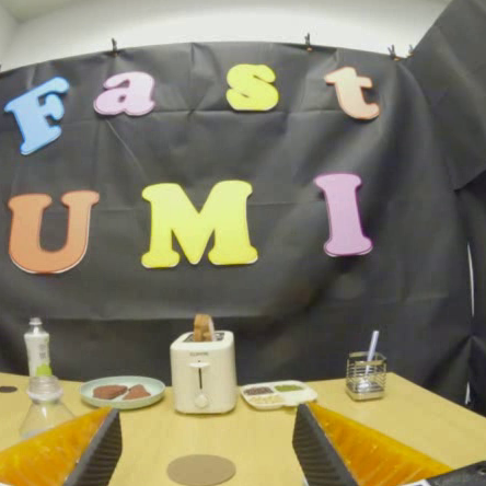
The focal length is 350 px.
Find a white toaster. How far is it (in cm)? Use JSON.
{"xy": [204, 373], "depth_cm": 63.6}
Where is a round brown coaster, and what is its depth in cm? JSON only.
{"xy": [199, 470], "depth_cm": 40.5}
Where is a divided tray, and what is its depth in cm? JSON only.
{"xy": [279, 394], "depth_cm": 68.5}
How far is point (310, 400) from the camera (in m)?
0.63
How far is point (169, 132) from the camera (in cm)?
106.3
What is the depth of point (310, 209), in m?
1.02
